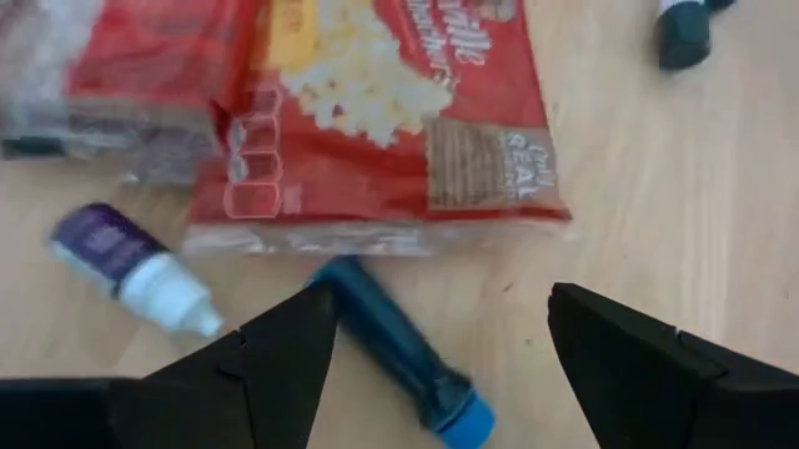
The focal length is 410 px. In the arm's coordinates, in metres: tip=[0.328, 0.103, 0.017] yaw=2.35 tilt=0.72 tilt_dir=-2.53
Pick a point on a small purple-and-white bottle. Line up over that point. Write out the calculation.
Small purple-and-white bottle: at (131, 270)
Where the gripper would land: (423, 308)
Offset right in the picture ≈ -0.081 m
Offset up in the picture ≈ 0.005 m
Picture right, in the arm's axes = (cos(yaw), sin(yaw)) = (cos(2.35), sin(2.35)) = (-0.703, 0.711)
Picture up, in the arm's axes = (-sin(yaw), cos(yaw)) = (-0.711, -0.703)
Move = offset right * picture right + offset up * picture up = -0.081 * (-0.703, 0.711) + 0.005 * (-0.711, -0.703) = (0.053, -0.061) m
Goal = tip + move = (0.328, 0.103) + (0.053, -0.061) = (0.381, 0.042) m
Length of the move = sqrt(0.053^2 + (-0.061)^2) = 0.081 m
Lined up before moving (within 0.02 m)? 0.081 >= 0.02, so no
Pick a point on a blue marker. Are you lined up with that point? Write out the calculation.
Blue marker: at (393, 356)
Where the gripper would land: (423, 308)
Offset right in the picture ≈ -0.011 m
Offset up in the picture ≈ -0.015 m
Picture right, in the arm's axes = (cos(yaw), sin(yaw)) = (cos(2.35), sin(2.35)) = (-0.703, 0.711)
Picture up, in the arm's axes = (-sin(yaw), cos(yaw)) = (-0.711, -0.703)
Move = offset right * picture right + offset up * picture up = -0.011 * (-0.703, 0.711) + (-0.015) * (-0.711, -0.703) = (0.018, 0.003) m
Goal = tip + move = (0.328, 0.103) + (0.018, 0.003) = (0.346, 0.106) m
Length of the move = sqrt(0.018^2 + 0.003^2) = 0.018 m
Lined up (within 0.02 m)? 0.018 < 0.02, so yes
